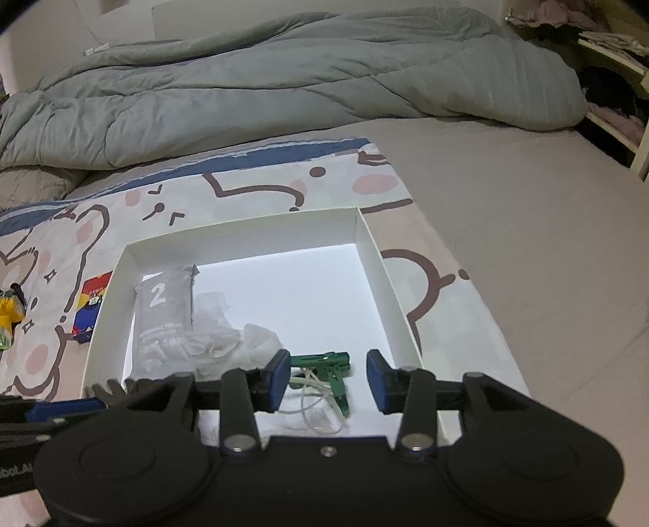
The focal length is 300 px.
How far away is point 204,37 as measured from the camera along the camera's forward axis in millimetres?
606

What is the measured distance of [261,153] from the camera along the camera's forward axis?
49.3cm

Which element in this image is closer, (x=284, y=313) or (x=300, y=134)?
(x=284, y=313)

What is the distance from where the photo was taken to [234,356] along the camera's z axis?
8.76 inches

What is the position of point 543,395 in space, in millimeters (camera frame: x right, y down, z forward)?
(207, 112, 224)

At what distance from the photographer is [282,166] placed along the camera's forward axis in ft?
1.475

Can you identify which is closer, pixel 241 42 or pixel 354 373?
pixel 354 373

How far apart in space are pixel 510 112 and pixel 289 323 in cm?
78.1

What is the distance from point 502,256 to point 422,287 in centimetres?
15.0

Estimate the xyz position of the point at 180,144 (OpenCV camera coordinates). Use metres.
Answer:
(-0.311, -0.281, 0.524)

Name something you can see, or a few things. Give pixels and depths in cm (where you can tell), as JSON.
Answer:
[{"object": "grey duvet", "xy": [284, 81], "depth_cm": 52.9}, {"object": "crumpled white bag", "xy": [227, 337], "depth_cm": 22.9}, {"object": "white box", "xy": [390, 276]}]

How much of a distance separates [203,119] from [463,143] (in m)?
0.545

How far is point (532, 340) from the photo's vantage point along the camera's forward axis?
264 millimetres

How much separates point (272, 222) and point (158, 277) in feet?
0.461

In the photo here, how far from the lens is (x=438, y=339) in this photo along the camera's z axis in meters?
0.245

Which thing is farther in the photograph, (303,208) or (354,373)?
(303,208)

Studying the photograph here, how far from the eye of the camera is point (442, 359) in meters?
0.233

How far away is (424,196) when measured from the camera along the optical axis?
1.384ft
